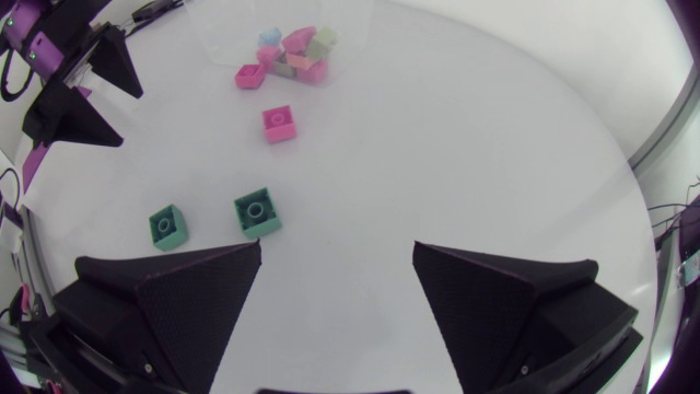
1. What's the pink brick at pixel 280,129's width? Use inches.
1.1 inches
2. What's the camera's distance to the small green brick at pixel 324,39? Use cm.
24.8 centimeters
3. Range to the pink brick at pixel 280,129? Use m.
0.240 meters
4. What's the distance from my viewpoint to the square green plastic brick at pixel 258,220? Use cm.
19.3 centimeters
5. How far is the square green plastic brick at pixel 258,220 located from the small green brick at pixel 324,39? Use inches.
8.1 inches
